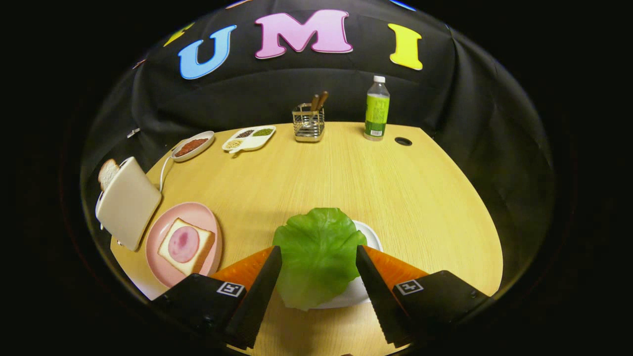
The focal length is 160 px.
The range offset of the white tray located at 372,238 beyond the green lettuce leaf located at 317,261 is 4.6 centimeters.
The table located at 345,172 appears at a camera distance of 32.0 centimeters.
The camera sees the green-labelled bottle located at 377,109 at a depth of 34.7 centimeters.
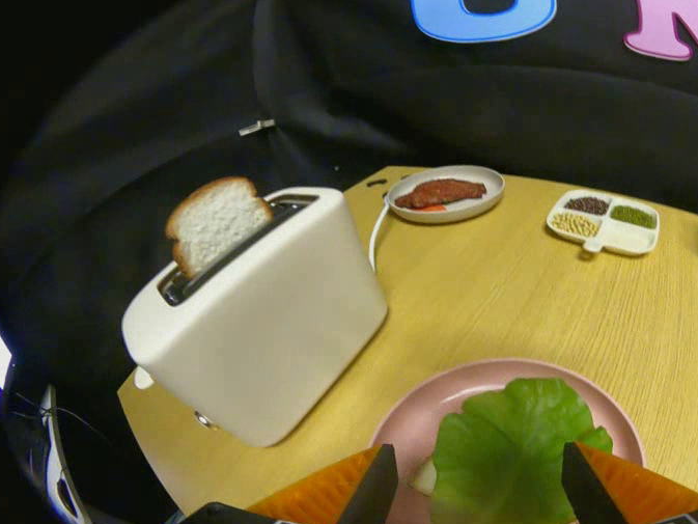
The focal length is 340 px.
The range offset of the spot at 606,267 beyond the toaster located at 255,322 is 8.1 centimeters.
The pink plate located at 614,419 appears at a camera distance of 15.3 centimeters.
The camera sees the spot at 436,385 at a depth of 23.2 centimeters.
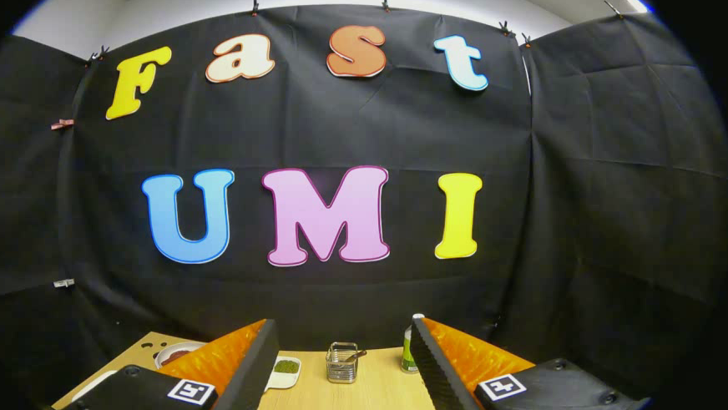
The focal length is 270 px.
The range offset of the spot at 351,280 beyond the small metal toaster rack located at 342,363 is 22.9 centimeters.
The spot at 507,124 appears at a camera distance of 86.7 centimeters.
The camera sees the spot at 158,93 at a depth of 67.2 centimeters.
